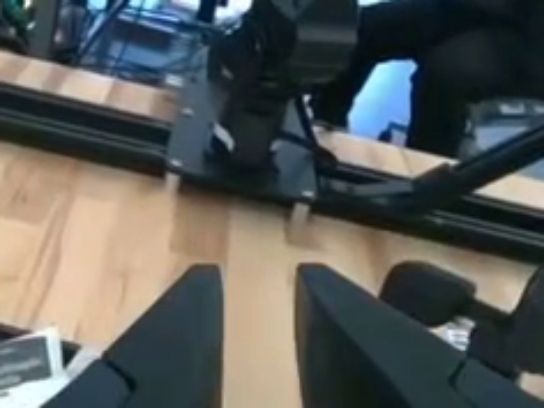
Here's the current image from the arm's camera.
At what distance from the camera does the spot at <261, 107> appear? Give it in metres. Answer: approx. 0.603 metres
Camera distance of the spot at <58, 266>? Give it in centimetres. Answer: approx. 48.9 centimetres
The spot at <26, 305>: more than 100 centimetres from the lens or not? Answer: no
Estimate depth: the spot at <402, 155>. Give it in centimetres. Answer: approx. 77.7 centimetres
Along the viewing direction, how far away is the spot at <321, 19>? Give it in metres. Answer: approx. 0.544 metres
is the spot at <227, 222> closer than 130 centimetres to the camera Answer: yes
